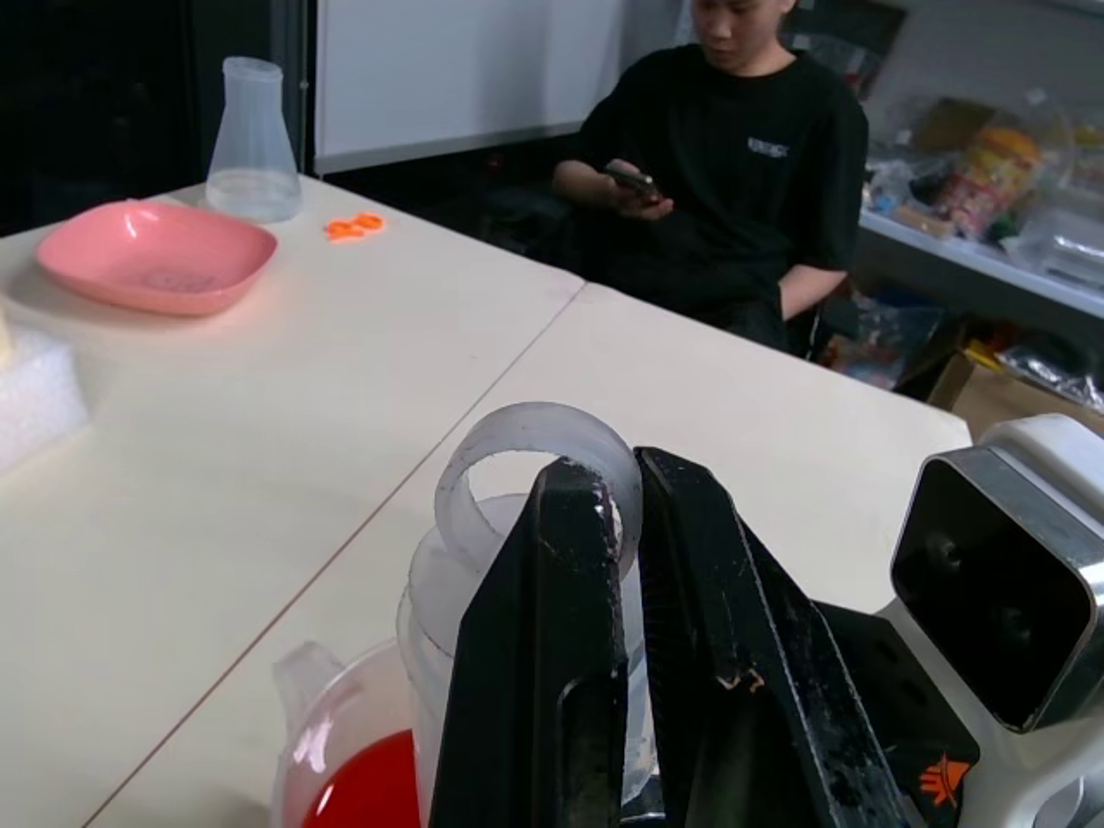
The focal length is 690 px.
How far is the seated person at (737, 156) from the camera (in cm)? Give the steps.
Actual size ≈ 49.7 cm
Endpoints: (595, 105), (859, 201)
Size in the image = √((859 − 595)² + (201 − 105)²) = 281 px
Distance = focal length × actual size ÷ size in the image = 690 × 49.7 ÷ 281 = 122.0 cm
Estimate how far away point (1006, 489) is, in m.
0.124
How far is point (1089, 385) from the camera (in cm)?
141.1
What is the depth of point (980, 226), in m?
1.450
